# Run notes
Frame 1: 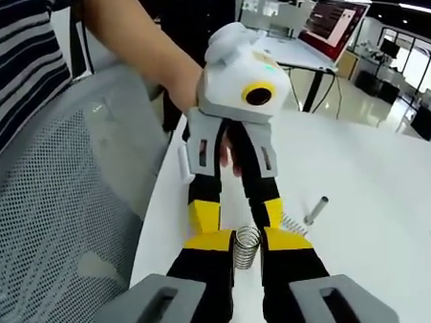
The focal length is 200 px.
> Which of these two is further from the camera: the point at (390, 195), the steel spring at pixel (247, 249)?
point at (390, 195)
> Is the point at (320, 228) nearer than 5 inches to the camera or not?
no
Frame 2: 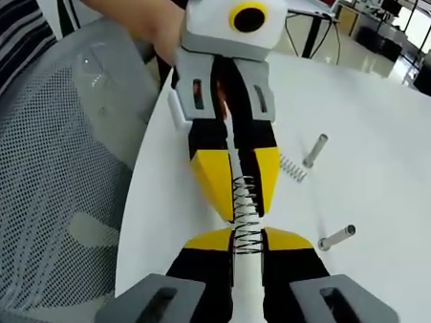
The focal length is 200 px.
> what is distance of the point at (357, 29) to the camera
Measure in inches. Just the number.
119.7
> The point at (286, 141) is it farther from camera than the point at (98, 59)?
yes
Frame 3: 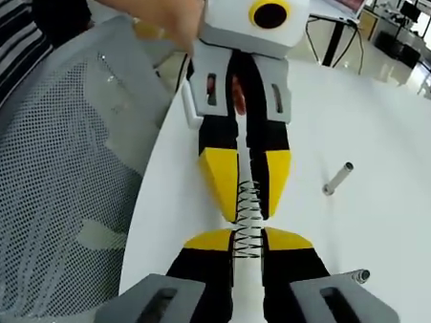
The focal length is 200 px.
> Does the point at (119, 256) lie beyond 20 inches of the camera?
no
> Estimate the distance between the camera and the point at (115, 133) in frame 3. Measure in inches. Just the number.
9.5
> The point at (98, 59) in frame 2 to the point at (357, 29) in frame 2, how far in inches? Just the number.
205.0
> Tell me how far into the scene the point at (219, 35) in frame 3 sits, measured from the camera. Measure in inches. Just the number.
4.8
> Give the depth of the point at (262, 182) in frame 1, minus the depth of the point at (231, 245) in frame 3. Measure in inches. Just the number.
3.5
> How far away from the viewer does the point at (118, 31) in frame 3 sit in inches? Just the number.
8.5
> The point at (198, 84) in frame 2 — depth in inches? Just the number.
5.6
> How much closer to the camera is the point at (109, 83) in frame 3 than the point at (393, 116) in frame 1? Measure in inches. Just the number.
106.6
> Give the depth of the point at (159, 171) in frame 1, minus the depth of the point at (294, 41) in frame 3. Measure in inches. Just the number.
8.9
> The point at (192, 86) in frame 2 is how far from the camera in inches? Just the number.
5.4
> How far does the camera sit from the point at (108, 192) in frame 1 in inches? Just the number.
9.7
